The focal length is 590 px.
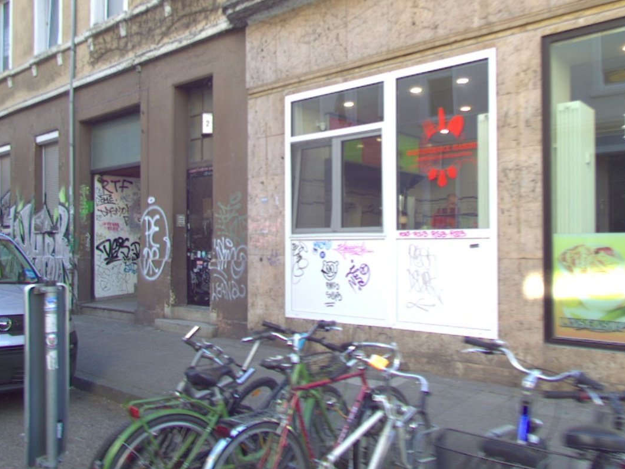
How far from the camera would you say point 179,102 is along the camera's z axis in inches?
376

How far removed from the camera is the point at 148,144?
32.3 ft

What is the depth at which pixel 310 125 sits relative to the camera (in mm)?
7949

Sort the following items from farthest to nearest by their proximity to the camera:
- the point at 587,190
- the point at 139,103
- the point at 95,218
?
the point at 95,218 > the point at 139,103 > the point at 587,190

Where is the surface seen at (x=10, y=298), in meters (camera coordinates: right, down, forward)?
(-2.89, 0.59, 5.60)

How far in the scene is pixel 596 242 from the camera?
5.23 metres

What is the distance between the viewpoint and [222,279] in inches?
337

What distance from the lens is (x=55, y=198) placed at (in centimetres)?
1256

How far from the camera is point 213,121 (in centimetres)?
875

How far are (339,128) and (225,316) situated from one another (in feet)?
10.5

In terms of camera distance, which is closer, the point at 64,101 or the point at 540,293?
the point at 540,293

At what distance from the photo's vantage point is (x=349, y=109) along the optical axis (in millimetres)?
8048

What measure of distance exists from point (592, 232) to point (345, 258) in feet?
8.98

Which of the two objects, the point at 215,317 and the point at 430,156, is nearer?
the point at 430,156

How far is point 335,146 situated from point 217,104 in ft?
13.2

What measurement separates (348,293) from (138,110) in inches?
226

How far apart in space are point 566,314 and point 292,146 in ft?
12.4

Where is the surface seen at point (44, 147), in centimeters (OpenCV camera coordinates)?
(-590, -186, 1288)

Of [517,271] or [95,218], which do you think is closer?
[517,271]

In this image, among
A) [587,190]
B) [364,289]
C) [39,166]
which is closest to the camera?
[587,190]

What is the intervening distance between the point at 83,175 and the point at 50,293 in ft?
19.3

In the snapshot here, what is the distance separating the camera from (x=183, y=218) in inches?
376

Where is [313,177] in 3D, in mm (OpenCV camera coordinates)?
(5, -709, 7584)
